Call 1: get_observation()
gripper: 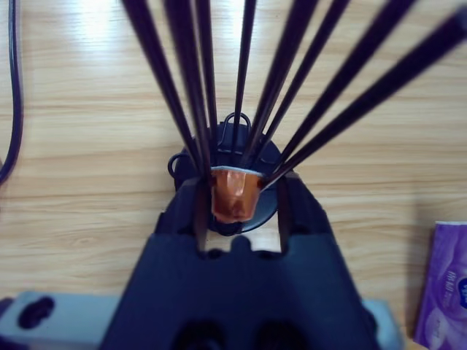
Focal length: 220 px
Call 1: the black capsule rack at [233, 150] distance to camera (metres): 0.209
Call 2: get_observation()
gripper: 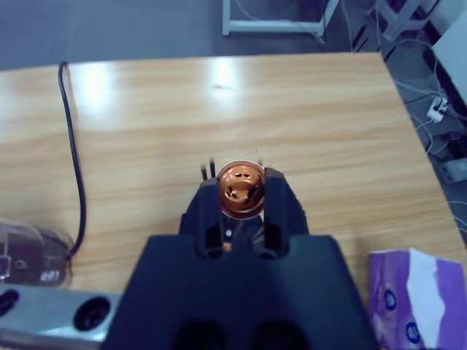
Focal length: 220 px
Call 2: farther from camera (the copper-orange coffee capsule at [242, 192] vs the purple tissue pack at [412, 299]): purple tissue pack
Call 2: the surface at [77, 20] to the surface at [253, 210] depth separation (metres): 1.347
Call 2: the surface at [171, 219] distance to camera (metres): 0.330
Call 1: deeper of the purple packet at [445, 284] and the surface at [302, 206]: purple packet at [445, 284]
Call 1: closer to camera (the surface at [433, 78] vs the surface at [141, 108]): surface at [141, 108]
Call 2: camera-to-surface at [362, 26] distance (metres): 1.664
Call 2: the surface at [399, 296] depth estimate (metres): 0.258
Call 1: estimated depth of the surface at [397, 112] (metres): 0.251
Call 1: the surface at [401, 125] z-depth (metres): 0.249
